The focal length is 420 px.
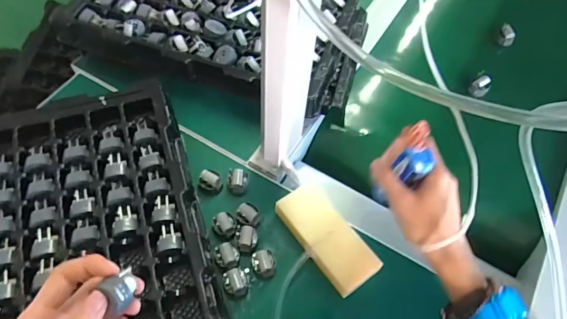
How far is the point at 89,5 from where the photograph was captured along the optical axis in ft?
1.824

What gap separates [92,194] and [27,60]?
414mm

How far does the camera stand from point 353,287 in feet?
1.399

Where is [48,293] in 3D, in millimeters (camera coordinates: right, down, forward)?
(-155, 89, 279)

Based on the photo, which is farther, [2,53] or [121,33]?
[2,53]

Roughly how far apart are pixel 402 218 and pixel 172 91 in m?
0.342

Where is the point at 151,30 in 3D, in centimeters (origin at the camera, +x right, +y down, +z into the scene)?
(-16.9, -16.5, 54.2)

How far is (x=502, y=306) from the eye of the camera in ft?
1.174

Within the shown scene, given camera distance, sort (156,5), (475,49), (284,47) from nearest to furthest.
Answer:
(284,47), (156,5), (475,49)

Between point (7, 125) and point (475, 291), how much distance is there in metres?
0.504

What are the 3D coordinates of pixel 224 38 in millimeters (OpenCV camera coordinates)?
(-75, -153, 533)

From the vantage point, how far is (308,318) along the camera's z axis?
1.442 ft

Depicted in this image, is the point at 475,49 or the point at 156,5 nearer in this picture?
the point at 156,5

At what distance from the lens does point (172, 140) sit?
1.551ft

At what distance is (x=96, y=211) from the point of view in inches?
16.75

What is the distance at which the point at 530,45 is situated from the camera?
664mm

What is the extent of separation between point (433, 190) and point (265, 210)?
18.5 cm

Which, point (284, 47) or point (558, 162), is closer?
point (284, 47)

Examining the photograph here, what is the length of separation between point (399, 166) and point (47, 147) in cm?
37.5

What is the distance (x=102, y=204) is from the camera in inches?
16.83

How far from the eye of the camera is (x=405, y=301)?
1.383ft

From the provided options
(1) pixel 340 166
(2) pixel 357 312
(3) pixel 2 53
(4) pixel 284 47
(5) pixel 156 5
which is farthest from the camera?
(3) pixel 2 53

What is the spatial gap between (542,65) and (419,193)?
40.3 centimetres
